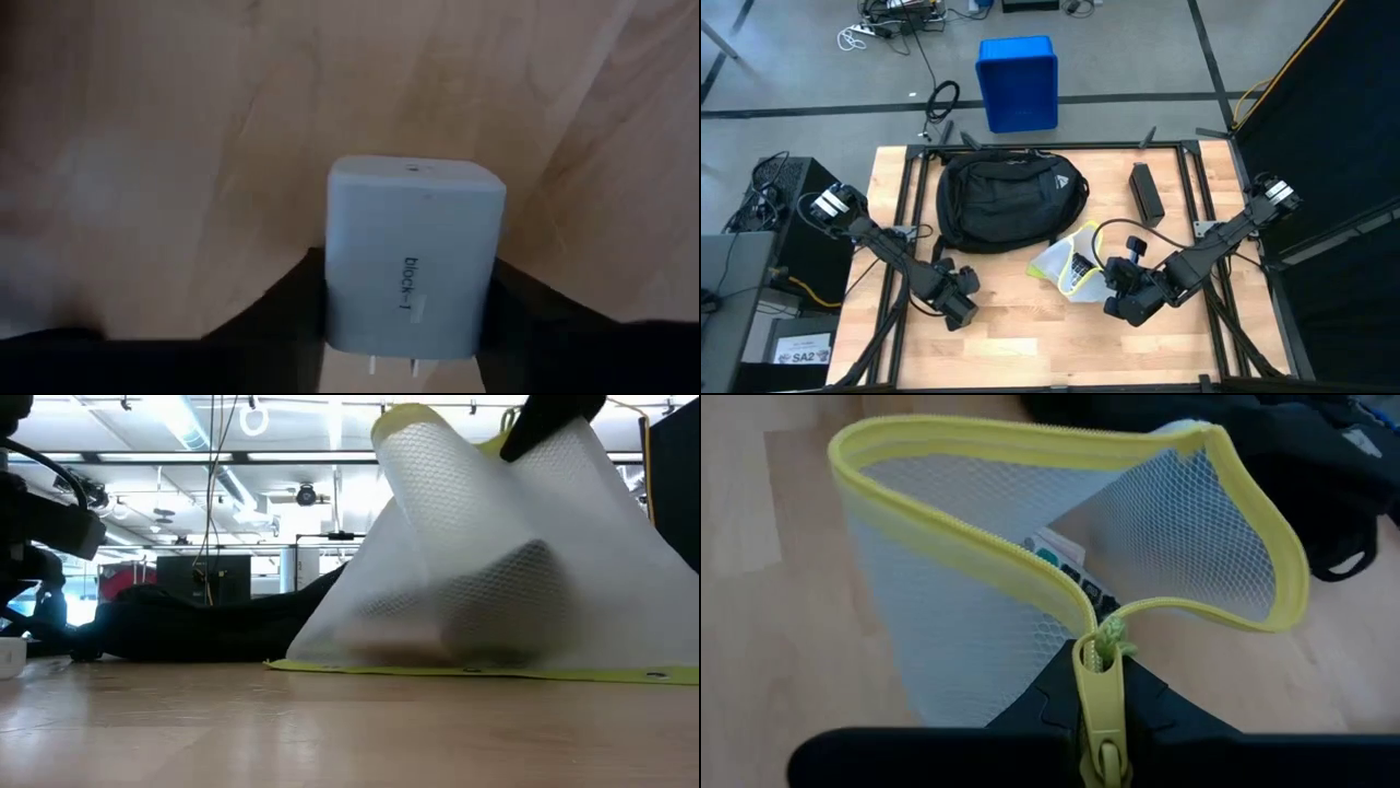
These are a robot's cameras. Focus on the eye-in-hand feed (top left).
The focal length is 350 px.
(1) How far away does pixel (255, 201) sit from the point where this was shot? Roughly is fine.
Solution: 0.10 m
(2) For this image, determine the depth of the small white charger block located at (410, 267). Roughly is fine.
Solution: 0.08 m
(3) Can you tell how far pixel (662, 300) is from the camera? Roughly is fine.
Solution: 0.11 m
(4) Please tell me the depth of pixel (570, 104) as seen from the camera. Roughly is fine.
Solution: 0.09 m
